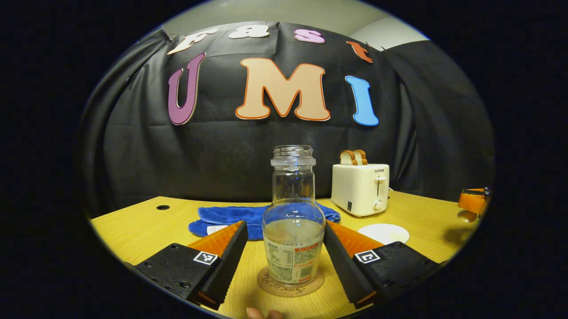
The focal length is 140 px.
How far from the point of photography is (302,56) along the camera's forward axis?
47.3 centimetres

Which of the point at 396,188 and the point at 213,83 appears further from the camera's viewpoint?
the point at 396,188

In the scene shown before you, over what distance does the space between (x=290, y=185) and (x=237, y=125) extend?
0.422 metres

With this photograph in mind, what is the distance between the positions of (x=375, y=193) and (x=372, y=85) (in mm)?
643

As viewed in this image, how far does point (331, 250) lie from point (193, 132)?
550 mm

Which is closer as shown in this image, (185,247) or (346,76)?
(185,247)

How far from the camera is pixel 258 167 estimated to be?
1.628ft

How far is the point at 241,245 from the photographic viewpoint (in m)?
0.111

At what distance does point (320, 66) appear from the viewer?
48.8cm

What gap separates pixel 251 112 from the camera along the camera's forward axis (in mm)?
461

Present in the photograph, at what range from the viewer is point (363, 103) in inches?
21.08

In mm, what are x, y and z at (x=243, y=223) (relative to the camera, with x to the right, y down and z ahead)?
(-44, 78, 138)

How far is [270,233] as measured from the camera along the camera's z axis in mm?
109

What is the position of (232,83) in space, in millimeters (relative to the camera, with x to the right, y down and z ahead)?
(-195, -339, 441)

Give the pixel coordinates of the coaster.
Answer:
(291, 290)

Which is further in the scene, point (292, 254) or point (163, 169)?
point (163, 169)

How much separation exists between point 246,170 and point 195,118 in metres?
0.298

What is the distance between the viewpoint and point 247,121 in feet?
1.538
